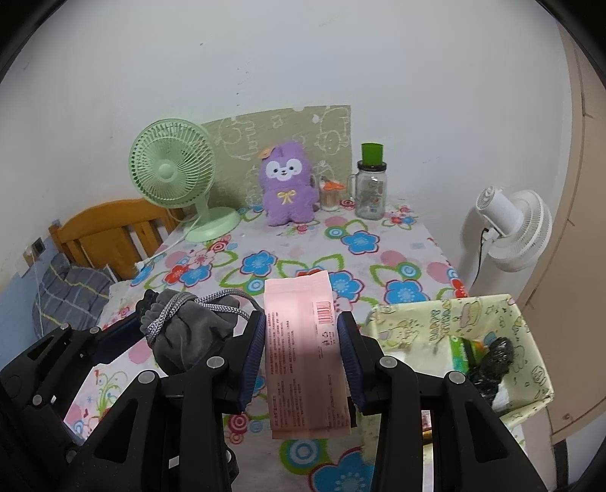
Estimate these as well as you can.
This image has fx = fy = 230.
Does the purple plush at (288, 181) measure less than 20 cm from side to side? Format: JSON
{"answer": true}
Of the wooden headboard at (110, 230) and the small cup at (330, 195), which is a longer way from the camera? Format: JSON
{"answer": "wooden headboard"}
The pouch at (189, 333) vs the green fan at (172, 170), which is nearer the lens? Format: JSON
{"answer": "pouch"}
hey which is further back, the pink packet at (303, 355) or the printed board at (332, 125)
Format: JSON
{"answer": "printed board"}
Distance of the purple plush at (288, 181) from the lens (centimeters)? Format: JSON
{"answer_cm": 54.4}
